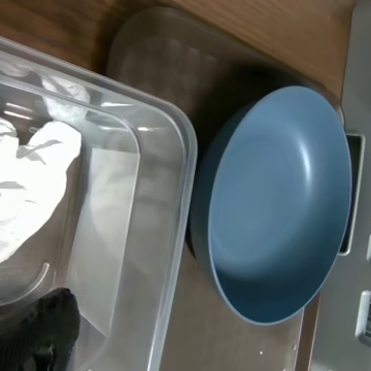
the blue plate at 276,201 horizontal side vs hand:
Right.
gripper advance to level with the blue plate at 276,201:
9 in.
